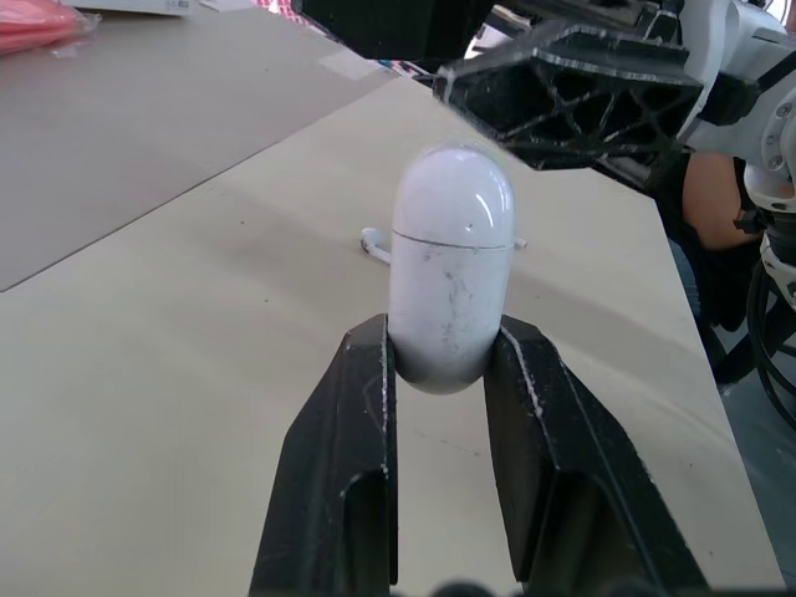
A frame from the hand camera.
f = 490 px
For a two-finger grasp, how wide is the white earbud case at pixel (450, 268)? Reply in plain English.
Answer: Something like 20 millimetres.
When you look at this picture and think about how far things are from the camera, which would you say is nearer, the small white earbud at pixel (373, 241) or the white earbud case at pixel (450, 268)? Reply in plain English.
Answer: The white earbud case sits closer.
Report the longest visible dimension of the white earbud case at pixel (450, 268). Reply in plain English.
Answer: It's about 43 millimetres long.
